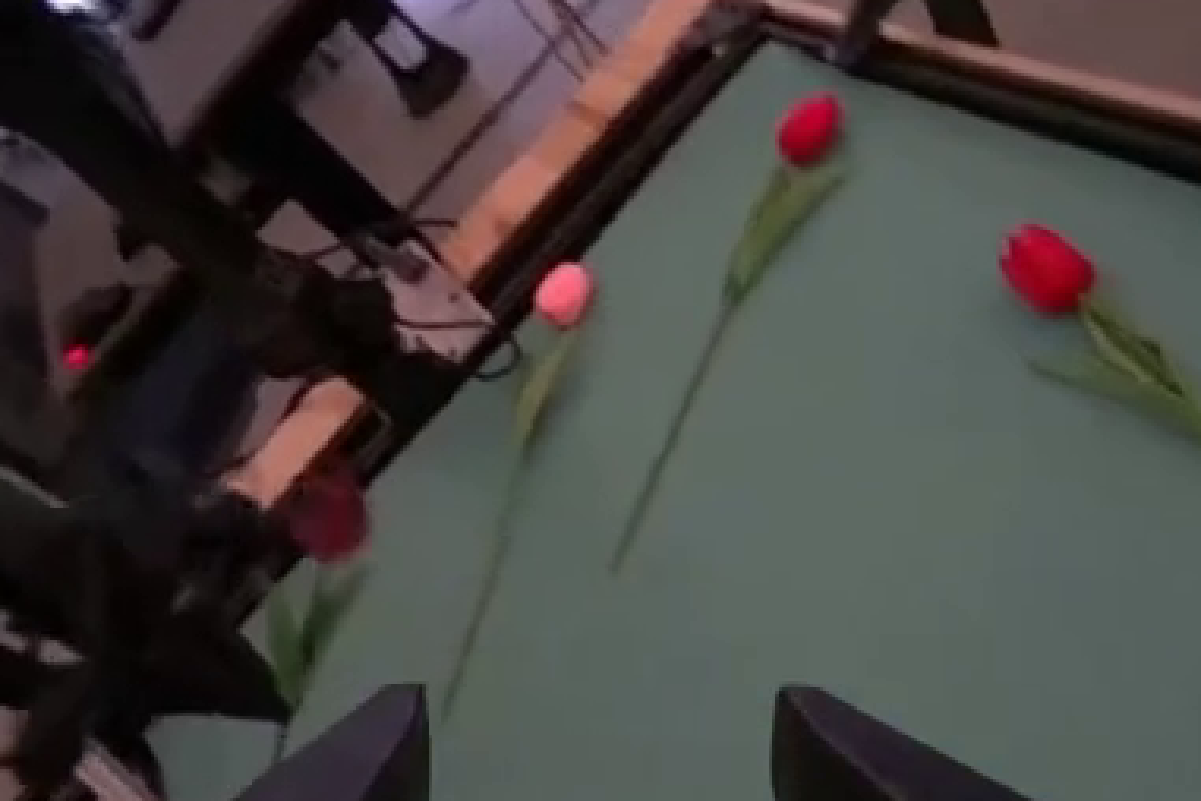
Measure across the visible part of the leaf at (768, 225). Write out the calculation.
True size ≈ 8.8 cm
Endpoints: (726, 277), (816, 168)
Size in pixels = √((816 - 726)² + (277 - 168)²) = 141 px
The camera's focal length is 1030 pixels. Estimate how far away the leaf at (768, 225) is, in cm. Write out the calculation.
Depth = focal length × true size / size in pixels = 1030 × 8.8 / 141 = 64.3 cm
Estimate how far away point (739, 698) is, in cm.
51.9
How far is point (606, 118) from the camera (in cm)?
81.0
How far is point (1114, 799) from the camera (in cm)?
39.5
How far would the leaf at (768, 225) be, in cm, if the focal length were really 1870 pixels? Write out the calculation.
Depth = focal length × true size / size in pixels = 1870 × 8.8 / 141 = 116.7 cm
